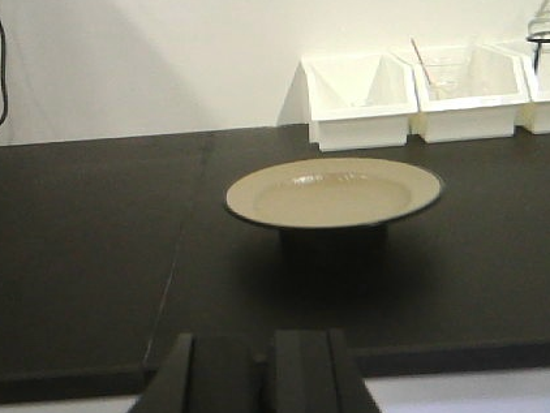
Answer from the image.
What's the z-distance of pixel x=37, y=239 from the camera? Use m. 0.724 m.
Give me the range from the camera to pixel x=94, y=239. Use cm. 71.1 cm.
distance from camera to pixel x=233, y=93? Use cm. 115.5 cm.
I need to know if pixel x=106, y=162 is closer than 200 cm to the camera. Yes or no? Yes.
